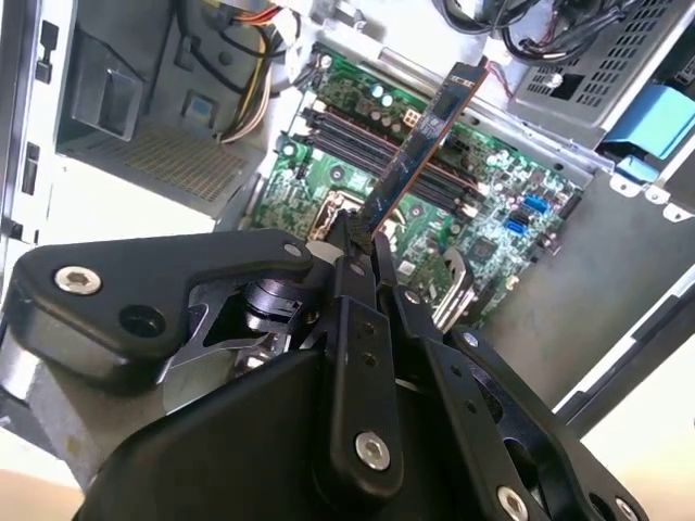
> what depth is the dark circuit-board ram stick at [418, 152] at
In millimetres, please. Just the number.
148
> Of the spot at [354, 219] and the spot at [327, 224], which has the smaller depth?
spot at [354, 219]
> Quick one: depth of the spot at [527, 217] in millimetres? Just the number.
364
